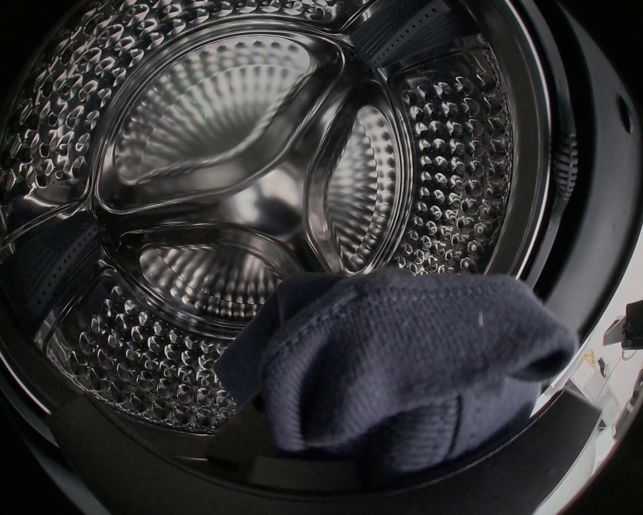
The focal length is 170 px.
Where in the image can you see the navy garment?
[403,356]

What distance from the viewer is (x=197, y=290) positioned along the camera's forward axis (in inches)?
9.42

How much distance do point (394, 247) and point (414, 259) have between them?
47 millimetres

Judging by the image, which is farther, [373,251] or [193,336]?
[373,251]

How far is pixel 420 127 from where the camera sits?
193mm

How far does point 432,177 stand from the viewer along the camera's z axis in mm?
223

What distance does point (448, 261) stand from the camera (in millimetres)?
226

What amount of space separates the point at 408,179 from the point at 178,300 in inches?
17.20

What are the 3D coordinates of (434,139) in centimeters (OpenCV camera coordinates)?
(15.8, -16.4, 18.6)

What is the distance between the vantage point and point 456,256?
0.708ft

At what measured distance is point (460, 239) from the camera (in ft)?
0.685

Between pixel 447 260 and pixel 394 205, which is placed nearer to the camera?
pixel 447 260

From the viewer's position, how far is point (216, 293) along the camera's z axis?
25.1 centimetres

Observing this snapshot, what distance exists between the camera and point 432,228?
0.245 metres

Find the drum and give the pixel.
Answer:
(220, 134)

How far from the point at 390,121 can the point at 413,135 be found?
0.041m

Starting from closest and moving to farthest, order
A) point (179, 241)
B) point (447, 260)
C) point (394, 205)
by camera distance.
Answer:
point (179, 241)
point (447, 260)
point (394, 205)

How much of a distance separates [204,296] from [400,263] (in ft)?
1.117

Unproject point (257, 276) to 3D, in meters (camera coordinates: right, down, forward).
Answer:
(-0.093, 0.029, 0.242)
